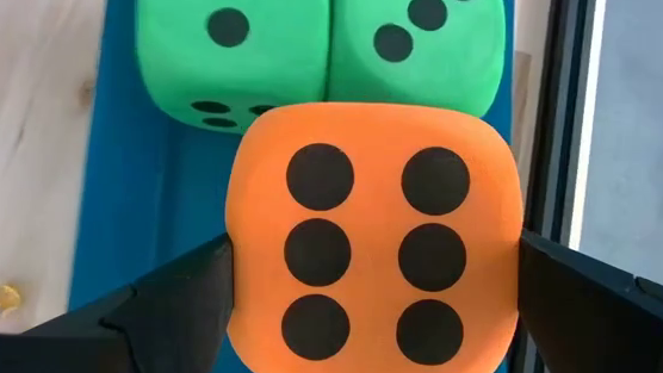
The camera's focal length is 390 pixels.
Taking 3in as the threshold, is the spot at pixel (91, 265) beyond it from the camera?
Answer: Yes.
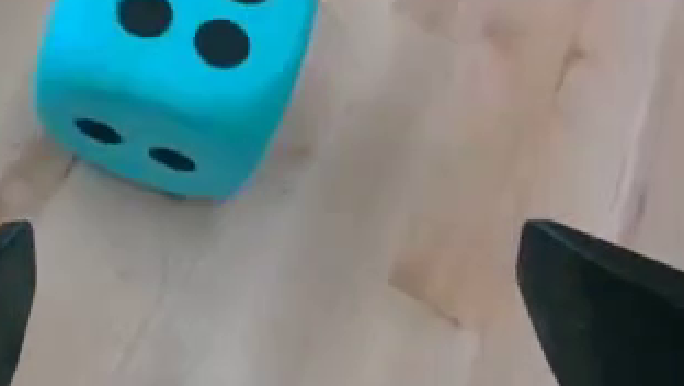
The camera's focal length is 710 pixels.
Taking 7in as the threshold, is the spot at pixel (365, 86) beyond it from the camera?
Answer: Yes.
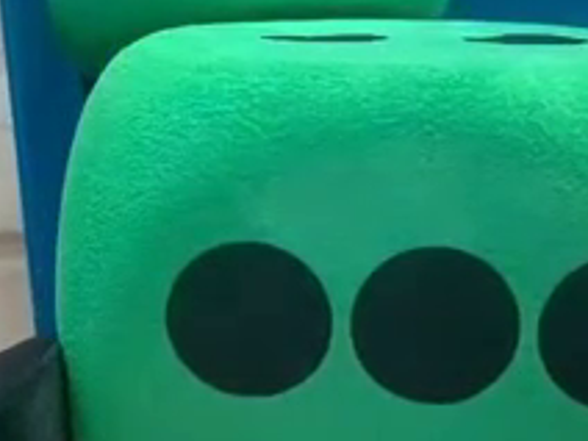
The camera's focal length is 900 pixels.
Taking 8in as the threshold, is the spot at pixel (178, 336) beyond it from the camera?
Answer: No.
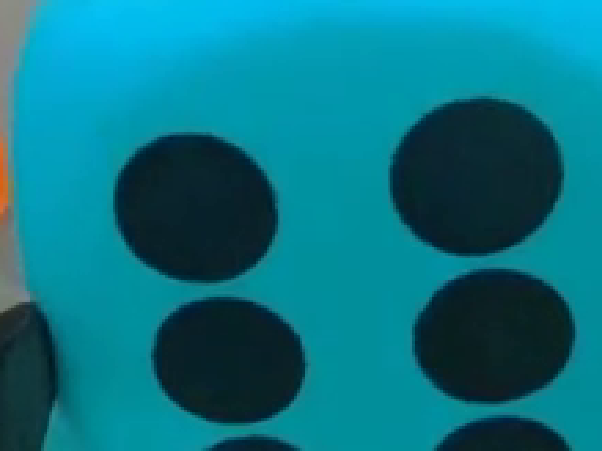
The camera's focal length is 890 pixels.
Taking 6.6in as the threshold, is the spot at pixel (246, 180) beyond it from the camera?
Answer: No.
